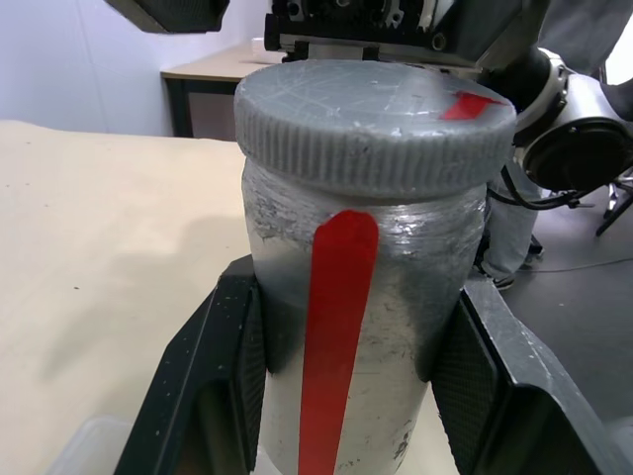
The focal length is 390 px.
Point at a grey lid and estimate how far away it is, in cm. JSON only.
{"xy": [350, 128], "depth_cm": 5.5}
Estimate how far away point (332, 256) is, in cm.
6.0
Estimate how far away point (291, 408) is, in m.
0.081
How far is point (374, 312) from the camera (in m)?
0.064
